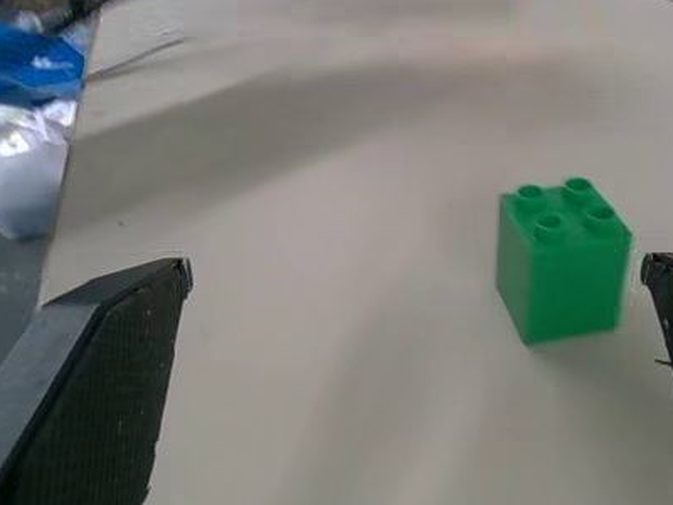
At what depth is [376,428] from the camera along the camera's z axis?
0.189 m

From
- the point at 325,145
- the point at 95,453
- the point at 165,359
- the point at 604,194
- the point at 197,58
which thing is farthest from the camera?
the point at 197,58

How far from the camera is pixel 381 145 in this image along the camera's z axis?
316mm

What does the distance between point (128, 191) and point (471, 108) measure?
0.567 feet

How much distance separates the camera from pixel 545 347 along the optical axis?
0.205 metres

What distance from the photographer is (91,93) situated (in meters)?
0.403

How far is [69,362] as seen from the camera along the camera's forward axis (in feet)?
0.225

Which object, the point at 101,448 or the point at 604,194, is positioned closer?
the point at 101,448

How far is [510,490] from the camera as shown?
0.548 ft

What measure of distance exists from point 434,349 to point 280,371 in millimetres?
49

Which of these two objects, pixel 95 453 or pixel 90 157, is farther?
pixel 90 157

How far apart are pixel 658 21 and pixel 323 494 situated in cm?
38.3

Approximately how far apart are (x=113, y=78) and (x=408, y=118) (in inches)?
7.73

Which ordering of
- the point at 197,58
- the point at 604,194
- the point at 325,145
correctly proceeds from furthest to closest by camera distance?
1. the point at 197,58
2. the point at 325,145
3. the point at 604,194

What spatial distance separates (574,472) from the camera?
0.168 m

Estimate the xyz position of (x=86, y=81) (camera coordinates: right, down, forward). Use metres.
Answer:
(-0.154, -0.106, 0.418)

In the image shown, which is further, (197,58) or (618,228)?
(197,58)

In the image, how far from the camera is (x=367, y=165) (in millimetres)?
302

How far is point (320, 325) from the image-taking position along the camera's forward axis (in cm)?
22.4

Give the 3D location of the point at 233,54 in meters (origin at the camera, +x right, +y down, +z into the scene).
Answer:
(-0.067, -0.128, 0.430)

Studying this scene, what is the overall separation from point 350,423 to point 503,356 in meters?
0.052

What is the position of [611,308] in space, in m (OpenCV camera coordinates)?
(0.086, 0.018, 0.201)

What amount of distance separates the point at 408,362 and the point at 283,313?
49 millimetres
